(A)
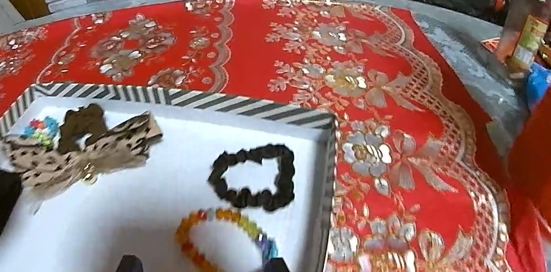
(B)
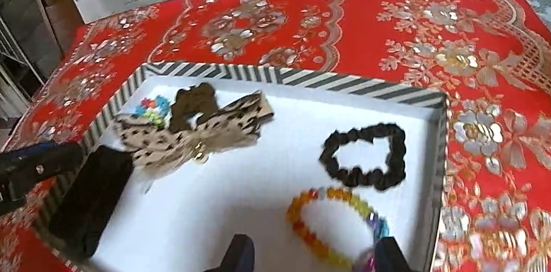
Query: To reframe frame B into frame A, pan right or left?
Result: Right
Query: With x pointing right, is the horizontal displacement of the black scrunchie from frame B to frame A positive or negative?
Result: Negative
